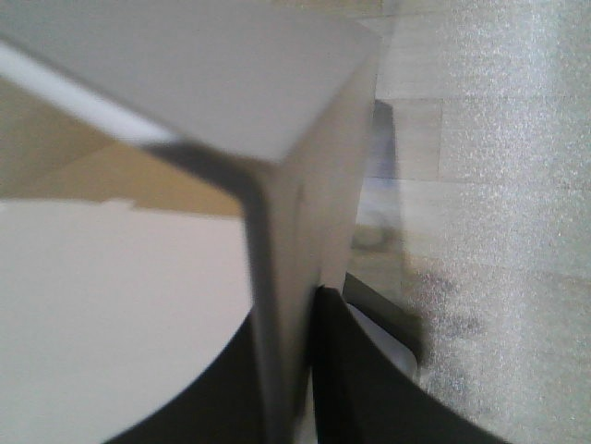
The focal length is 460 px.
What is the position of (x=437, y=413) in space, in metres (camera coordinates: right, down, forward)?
(0.019, 0.029, 0.064)

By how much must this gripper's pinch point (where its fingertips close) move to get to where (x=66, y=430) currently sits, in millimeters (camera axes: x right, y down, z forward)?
(-120, 86, 118)

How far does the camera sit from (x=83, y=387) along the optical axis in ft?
0.811

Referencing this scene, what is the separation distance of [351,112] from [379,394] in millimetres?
85

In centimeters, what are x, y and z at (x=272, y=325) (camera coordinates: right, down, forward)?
(-0.5, 2.5, 9.6)

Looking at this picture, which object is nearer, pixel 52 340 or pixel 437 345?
pixel 52 340

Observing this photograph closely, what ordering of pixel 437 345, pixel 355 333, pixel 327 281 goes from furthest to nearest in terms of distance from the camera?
1. pixel 437 345
2. pixel 327 281
3. pixel 355 333

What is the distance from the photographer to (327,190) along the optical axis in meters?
0.114

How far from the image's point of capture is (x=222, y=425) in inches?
2.44

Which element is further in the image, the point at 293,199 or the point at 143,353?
the point at 143,353

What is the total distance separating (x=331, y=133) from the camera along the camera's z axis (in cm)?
10.3

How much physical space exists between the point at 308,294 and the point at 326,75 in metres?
0.053

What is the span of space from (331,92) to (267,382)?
2.40 inches

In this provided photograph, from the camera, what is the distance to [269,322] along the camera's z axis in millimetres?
97

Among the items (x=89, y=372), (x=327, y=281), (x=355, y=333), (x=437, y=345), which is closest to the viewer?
(x=355, y=333)

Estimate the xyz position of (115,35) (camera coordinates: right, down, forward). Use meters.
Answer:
(-0.035, -0.033, 0.090)

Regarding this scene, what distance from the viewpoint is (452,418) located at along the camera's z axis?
0.064 m

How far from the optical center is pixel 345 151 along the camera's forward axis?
0.476ft

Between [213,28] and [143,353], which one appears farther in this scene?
[143,353]

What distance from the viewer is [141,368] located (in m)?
0.251

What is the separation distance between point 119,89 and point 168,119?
0.037 ft

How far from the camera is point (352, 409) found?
0.070 metres

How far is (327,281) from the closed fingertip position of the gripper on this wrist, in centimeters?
2.9

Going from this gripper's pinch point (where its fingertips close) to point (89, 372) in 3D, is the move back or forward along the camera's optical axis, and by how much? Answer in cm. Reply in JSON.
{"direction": "forward", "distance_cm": 12.9}

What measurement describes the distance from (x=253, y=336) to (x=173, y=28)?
6.9 cm

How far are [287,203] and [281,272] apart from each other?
0.034 ft

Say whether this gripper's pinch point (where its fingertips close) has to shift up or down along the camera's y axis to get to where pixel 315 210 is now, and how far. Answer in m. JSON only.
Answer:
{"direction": "up", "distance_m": 0.029}
